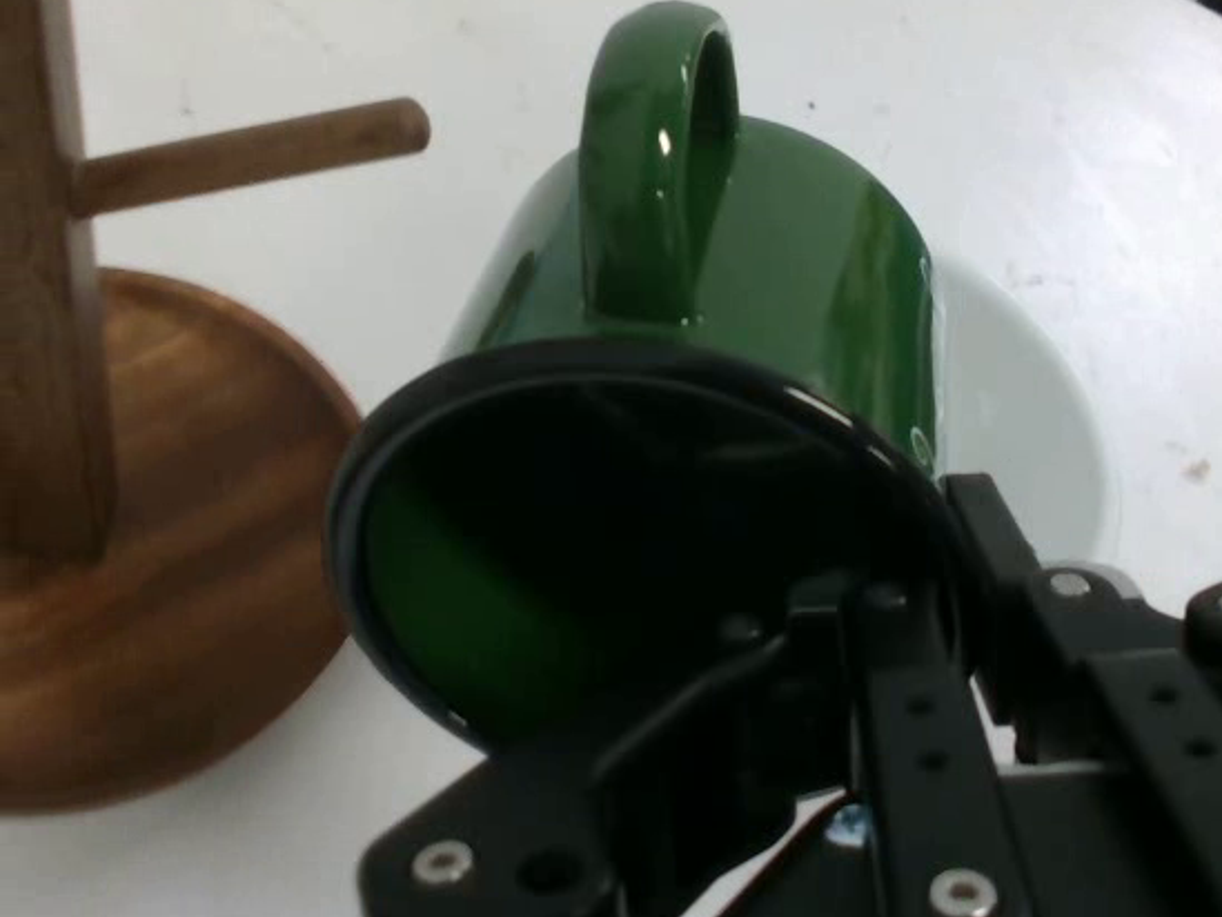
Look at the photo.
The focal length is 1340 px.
Could you tell me how long the peg at x=248, y=156 is in the real world?
A: 51.6 centimeters B: 25.5 centimeters C: 6.2 centimeters D: 12.6 centimeters
-> C: 6.2 centimeters
what is distance of the peg at x=248, y=156 to the camera
A: 38.5 centimeters B: 8.3 centimeters C: 23.1 centimeters D: 13.9 centimeters
-> C: 23.1 centimeters
